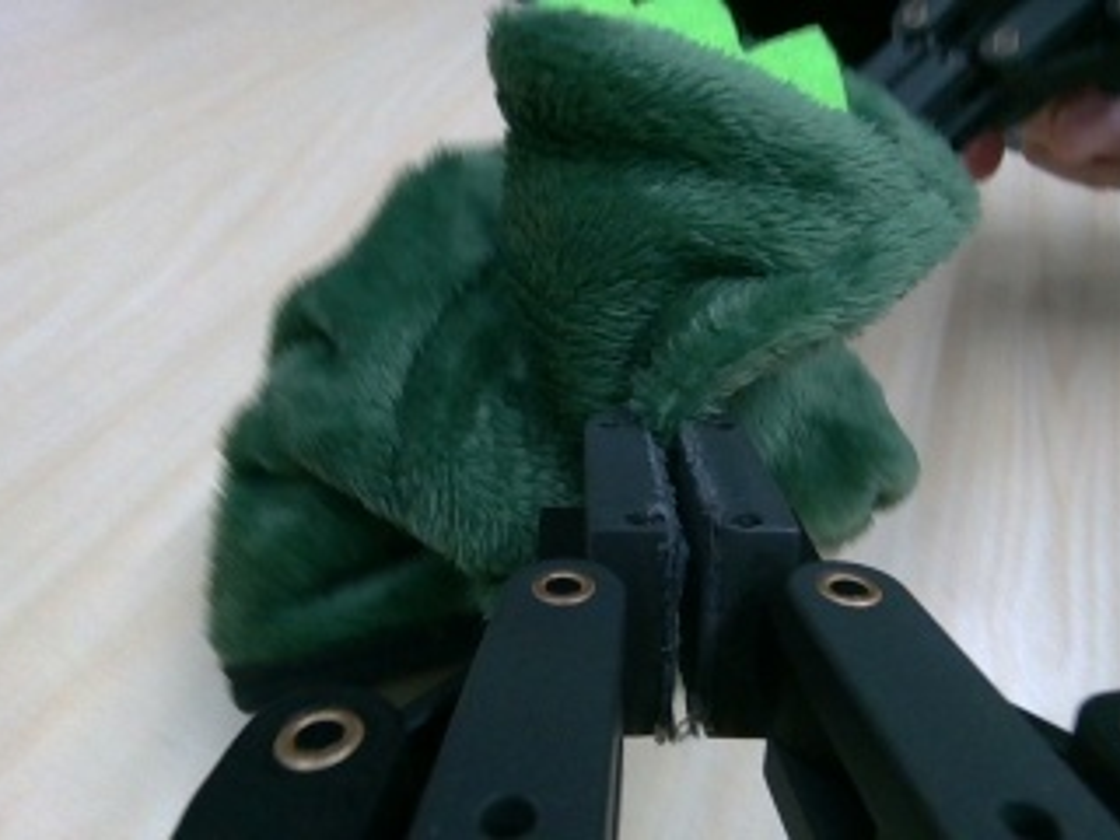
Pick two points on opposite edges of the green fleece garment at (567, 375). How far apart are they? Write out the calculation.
Physical size ≈ 12.7 cm
Edge pixels: (280, 309), (915, 455)
Size in pixels = √((915 − 280)² + (455 − 309)²) = 652 px
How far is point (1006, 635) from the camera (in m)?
0.181
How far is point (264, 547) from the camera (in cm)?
13.2
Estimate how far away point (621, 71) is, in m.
0.093
